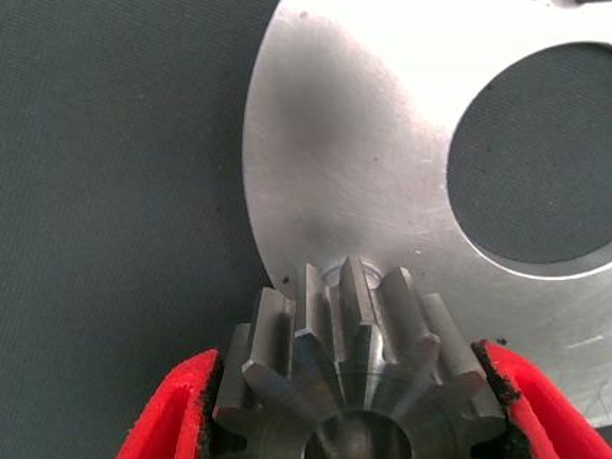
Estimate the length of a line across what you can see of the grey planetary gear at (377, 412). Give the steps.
Actual size: about 4.0 cm
Endpoints: (214, 412), (501, 412)
Size in pixels = 501 - 214 = 287 px
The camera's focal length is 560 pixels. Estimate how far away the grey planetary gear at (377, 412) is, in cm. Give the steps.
Distance from the camera = focal length * actual size / size in pixels = 560 * 4.0 / 287 = 7.8 cm
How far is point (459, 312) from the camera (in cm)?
12.3
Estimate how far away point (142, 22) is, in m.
0.111
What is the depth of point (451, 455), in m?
0.079
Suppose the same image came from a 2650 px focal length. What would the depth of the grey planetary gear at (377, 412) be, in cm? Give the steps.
Distance from the camera = focal length * actual size / size in pixels = 2650 * 4.0 / 287 = 36.9 cm
